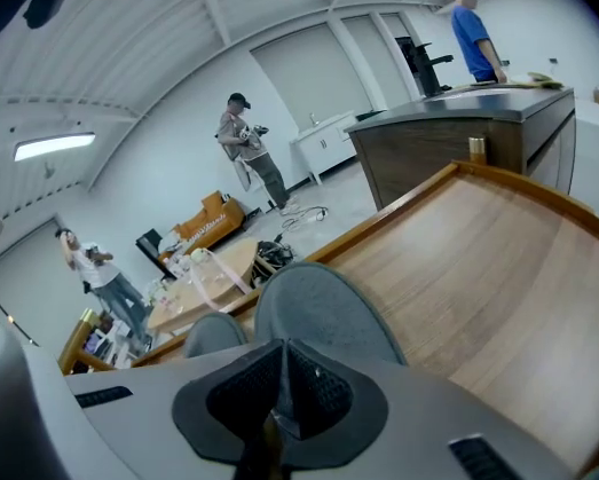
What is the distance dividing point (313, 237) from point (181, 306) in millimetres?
1173

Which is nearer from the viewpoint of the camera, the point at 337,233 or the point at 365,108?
the point at 337,233

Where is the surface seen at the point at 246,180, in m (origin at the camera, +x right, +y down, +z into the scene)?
(-0.788, -0.918, 2.518)

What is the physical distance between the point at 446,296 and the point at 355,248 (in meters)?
0.103

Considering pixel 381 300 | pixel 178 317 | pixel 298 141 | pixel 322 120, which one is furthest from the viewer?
pixel 322 120

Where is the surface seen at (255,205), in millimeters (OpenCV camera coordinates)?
(-790, -639, 3105)

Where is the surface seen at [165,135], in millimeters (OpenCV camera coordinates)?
(-2187, -1812, 2230)

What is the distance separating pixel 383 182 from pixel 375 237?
399mm

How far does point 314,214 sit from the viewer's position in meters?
1.931

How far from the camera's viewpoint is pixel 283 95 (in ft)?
7.976

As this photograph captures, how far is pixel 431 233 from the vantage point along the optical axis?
15.8 centimetres

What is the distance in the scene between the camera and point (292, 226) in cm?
196.0

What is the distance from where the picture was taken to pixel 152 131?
6.998 feet

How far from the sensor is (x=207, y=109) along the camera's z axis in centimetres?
222.7

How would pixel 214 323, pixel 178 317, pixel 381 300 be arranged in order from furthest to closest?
pixel 178 317 > pixel 214 323 > pixel 381 300

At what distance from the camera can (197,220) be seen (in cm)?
282.9

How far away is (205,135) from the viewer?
2.408 meters

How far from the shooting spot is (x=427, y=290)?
122 mm

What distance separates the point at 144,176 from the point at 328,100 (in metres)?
3.492

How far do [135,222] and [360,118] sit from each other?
454.1 centimetres

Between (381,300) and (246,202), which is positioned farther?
(246,202)

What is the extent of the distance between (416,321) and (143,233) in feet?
13.970

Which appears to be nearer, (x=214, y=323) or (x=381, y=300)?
(x=381, y=300)
